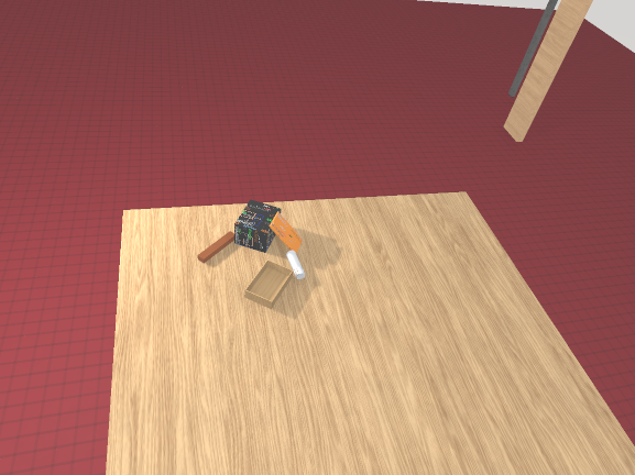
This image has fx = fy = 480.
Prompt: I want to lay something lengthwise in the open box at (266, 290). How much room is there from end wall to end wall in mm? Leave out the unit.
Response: 94

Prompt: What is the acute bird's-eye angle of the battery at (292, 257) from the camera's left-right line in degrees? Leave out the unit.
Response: 69

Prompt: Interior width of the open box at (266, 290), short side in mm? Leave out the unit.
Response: 59

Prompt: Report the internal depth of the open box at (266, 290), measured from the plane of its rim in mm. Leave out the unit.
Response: 23

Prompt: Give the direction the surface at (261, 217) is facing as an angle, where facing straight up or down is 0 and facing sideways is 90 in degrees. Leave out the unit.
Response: 0

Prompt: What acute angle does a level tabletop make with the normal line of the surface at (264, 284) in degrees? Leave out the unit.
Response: 89

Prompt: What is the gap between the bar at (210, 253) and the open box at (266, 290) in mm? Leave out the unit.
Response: 108

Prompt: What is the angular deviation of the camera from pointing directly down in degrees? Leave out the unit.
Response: 45

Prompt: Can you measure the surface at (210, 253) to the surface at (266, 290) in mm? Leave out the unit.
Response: 153

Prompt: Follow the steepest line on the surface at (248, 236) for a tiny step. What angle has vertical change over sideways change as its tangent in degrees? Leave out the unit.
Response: 90

